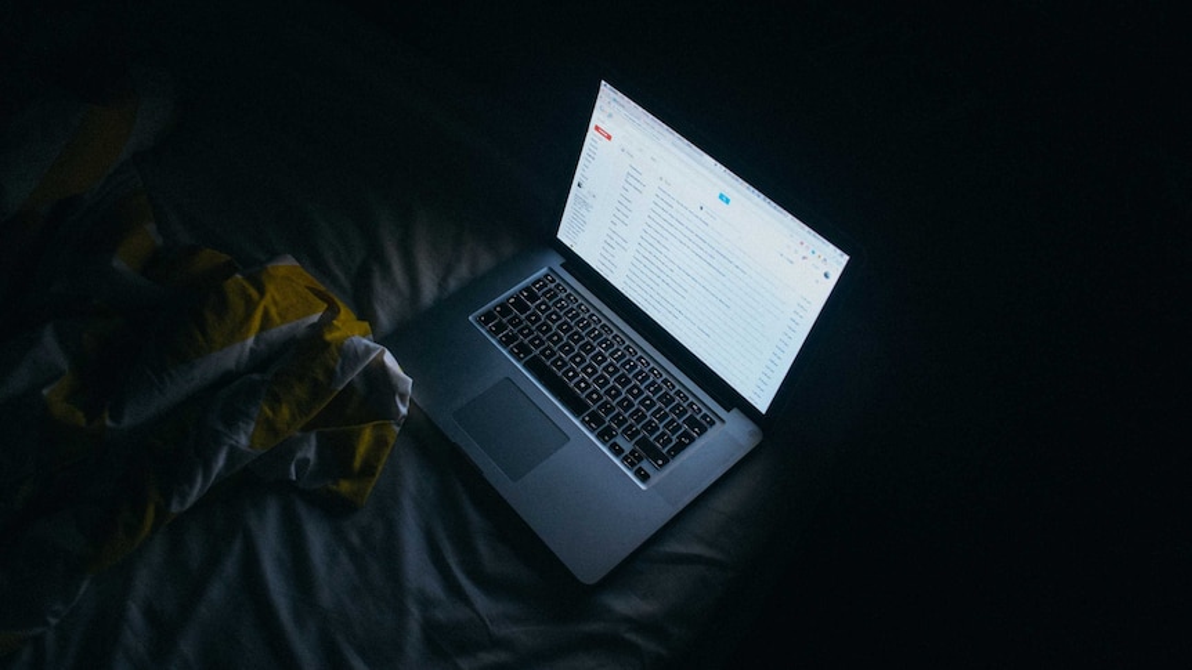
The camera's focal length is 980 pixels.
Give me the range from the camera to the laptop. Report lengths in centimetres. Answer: The depth at the laptop is 96.6 centimeters.
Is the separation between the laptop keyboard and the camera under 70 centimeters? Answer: No
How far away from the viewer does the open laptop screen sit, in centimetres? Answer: Along the camera's viewing axis, the open laptop screen is 89.4 centimeters out.
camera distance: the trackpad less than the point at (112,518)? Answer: No
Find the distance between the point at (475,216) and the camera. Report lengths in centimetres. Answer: The depth at the point at (475,216) is 107.3 centimeters.
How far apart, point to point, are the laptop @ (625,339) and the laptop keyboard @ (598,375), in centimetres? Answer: The vector from the laptop @ (625,339) to the laptop keyboard @ (598,375) has a length of 5.1 centimeters.
